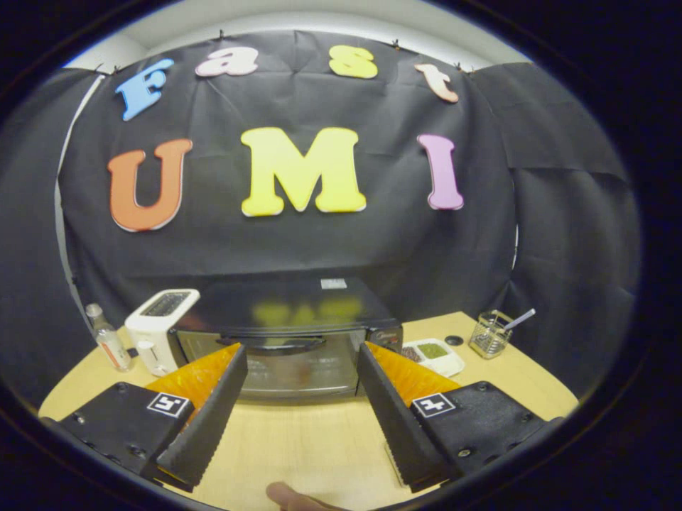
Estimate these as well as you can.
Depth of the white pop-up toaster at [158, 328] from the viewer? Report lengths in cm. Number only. 28.1
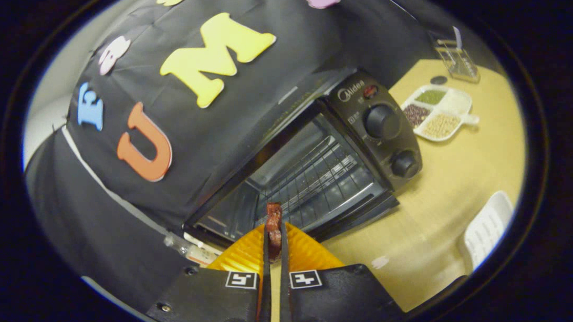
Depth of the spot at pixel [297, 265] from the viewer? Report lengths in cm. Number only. 7.9
